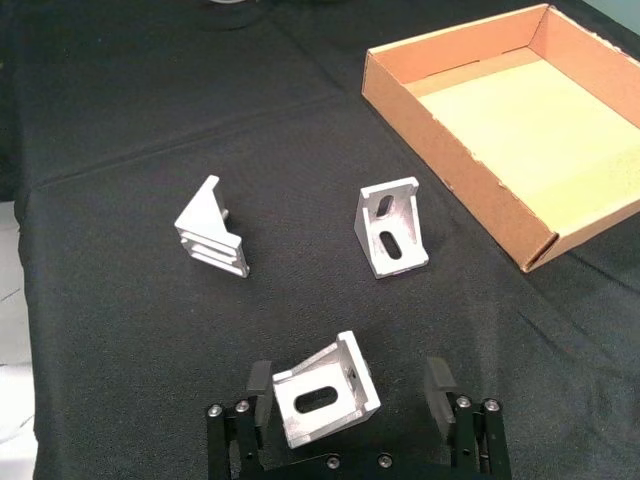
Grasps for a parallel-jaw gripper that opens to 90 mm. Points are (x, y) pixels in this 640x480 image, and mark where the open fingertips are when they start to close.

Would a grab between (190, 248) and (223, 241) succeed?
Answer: No

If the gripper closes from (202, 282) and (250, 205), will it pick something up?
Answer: Yes

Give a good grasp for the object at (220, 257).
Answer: [[167, 255], [245, 235]]

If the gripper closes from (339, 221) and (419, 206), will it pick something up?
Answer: Yes

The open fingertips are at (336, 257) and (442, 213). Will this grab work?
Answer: Yes

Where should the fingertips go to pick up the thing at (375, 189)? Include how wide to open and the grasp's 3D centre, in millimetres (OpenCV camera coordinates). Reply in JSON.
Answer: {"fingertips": [[349, 249], [431, 224]], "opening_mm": 58, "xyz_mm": [45, -3, 246]}

